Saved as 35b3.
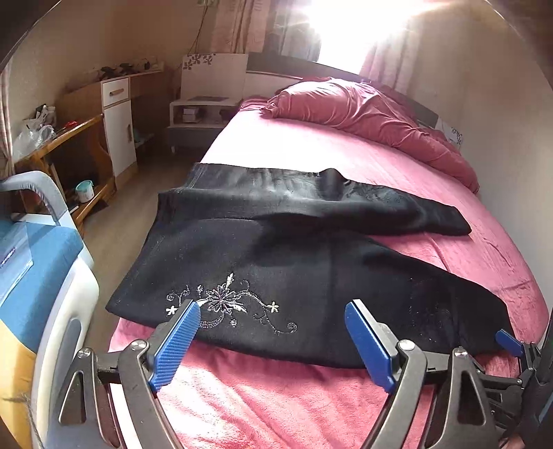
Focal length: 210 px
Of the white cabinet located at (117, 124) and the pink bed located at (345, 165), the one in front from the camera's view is the pink bed.
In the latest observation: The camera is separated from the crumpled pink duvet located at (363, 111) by 0.898 meters.
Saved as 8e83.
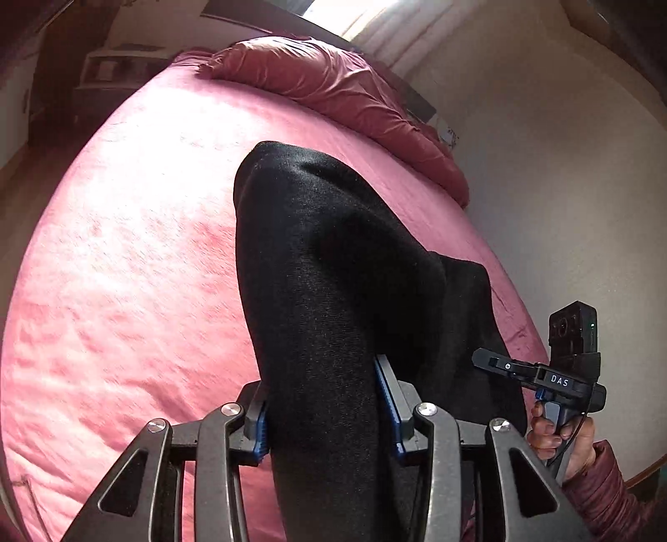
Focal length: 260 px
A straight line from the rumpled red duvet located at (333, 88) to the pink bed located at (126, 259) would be 0.937 meters long.
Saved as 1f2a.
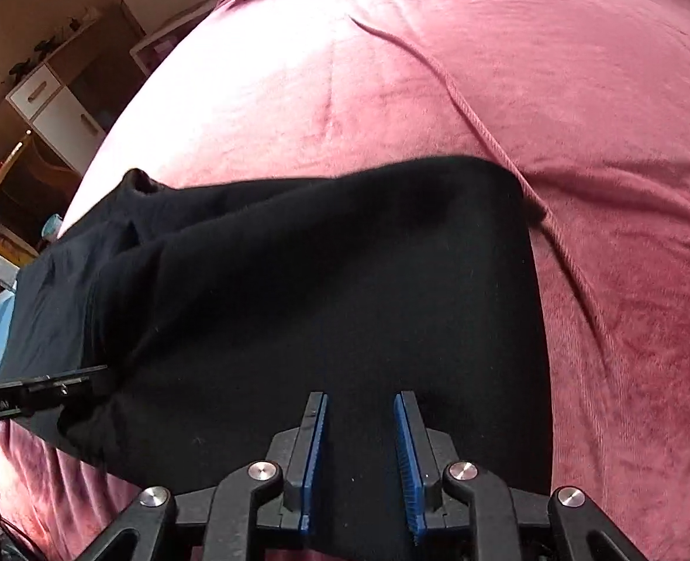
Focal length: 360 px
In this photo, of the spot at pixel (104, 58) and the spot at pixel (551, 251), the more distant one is the spot at pixel (104, 58).
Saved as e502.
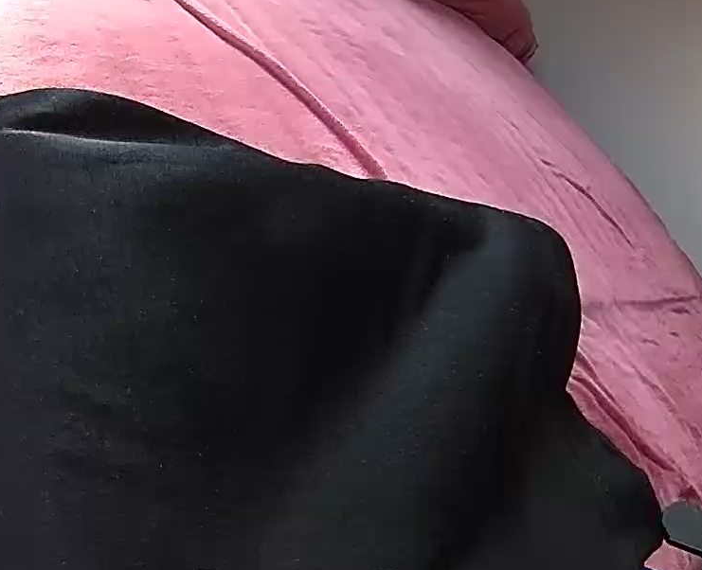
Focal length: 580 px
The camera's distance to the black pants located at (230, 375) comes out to 0.153 meters.
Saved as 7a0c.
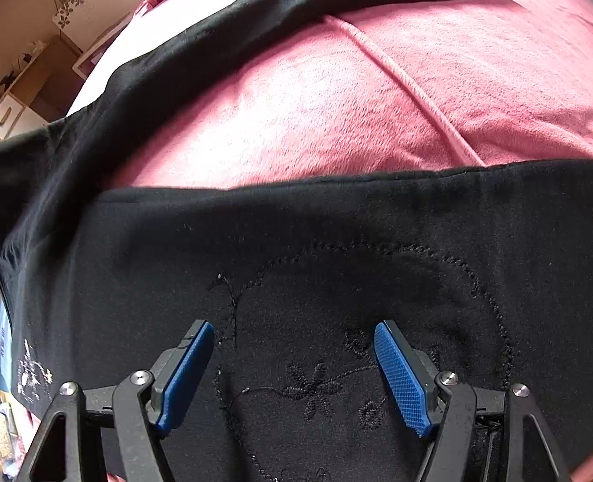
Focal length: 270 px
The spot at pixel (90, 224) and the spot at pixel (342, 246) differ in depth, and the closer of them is the spot at pixel (342, 246).
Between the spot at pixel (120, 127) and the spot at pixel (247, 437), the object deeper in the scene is the spot at pixel (120, 127).
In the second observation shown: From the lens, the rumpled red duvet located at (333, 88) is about 0.732 meters away.
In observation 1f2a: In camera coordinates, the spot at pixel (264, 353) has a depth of 0.165 meters.
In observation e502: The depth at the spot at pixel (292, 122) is 0.387 meters.
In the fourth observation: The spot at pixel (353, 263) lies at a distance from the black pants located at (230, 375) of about 0.060 meters.
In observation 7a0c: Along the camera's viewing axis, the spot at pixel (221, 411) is 0.121 meters out.
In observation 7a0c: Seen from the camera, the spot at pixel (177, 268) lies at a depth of 0.151 meters.
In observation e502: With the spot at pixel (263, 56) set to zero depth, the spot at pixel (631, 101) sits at 1.375 meters.
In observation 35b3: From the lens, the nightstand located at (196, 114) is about 1.348 meters away.
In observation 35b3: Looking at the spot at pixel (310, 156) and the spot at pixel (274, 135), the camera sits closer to the spot at pixel (310, 156).
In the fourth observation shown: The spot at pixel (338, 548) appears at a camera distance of 0.133 meters.
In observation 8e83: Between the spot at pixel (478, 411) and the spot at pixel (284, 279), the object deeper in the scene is the spot at pixel (478, 411).
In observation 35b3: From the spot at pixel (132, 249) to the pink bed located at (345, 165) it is 0.909 meters.
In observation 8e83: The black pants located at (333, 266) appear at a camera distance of 0.113 meters.
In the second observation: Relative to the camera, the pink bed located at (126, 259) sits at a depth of 0.180 meters.
